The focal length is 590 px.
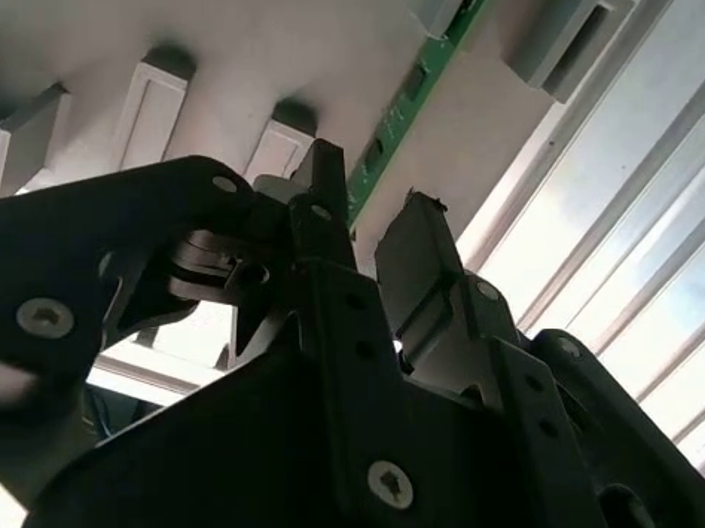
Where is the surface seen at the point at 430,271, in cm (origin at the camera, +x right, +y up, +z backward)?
(1.7, -0.2, -13.2)

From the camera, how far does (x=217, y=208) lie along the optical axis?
4.14 inches

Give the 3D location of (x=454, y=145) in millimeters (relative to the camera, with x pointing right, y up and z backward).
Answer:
(38, 44, -219)

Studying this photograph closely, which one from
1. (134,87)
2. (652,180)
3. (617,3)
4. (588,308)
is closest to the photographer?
(617,3)

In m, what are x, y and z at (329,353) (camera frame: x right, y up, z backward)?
(-0.003, -0.012, -0.081)

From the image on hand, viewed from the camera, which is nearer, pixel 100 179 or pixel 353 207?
pixel 100 179

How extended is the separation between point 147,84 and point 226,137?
3.4 cm

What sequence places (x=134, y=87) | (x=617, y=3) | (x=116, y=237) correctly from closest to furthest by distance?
(x=116, y=237) < (x=617, y=3) < (x=134, y=87)

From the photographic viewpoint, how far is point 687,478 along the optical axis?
0.328ft

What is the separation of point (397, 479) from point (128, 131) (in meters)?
0.170

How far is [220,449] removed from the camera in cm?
6.9

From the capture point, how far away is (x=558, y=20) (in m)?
0.179

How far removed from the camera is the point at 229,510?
0.064m

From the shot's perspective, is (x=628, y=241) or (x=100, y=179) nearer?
(x=100, y=179)

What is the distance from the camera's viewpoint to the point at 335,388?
2.97 inches

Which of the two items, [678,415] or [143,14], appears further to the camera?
[678,415]

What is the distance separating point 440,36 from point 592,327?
0.167 metres

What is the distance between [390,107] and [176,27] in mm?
78

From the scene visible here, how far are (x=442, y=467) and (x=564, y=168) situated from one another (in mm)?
180

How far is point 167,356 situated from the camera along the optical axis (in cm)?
28.5

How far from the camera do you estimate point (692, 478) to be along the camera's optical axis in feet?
0.330

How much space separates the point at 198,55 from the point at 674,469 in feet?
0.582

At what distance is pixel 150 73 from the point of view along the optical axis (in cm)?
18.8
